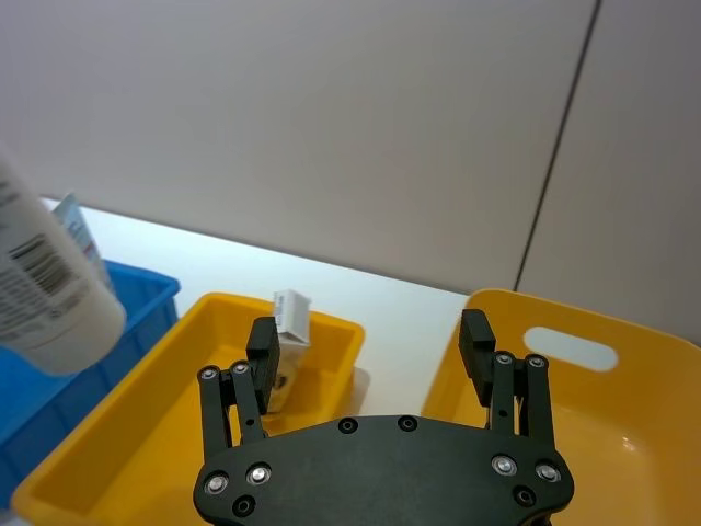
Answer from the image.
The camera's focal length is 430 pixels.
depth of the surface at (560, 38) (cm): 40
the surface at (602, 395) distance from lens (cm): 42
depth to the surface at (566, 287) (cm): 55
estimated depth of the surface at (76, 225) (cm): 38
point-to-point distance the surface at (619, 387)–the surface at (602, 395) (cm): 2
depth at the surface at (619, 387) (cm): 41
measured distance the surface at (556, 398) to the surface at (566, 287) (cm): 17
